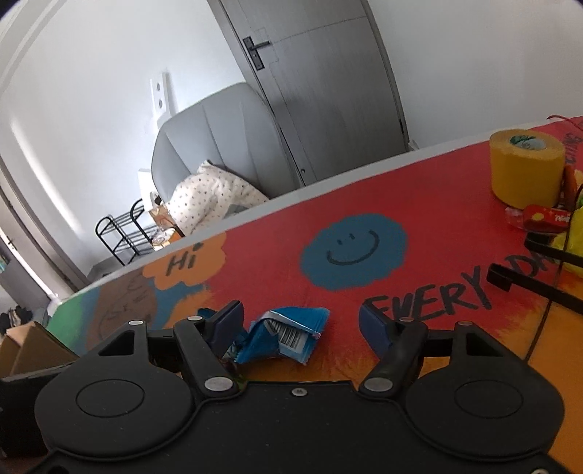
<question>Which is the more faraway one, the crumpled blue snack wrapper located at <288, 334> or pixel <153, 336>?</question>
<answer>crumpled blue snack wrapper located at <288, 334></answer>
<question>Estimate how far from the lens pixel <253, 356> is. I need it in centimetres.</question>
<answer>16.4</answer>
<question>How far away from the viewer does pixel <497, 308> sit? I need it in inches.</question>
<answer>5.4</answer>
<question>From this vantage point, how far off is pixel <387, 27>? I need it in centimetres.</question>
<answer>110.4</answer>
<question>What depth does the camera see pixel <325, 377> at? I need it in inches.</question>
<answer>6.0</answer>
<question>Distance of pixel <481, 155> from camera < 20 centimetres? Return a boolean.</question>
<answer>False</answer>
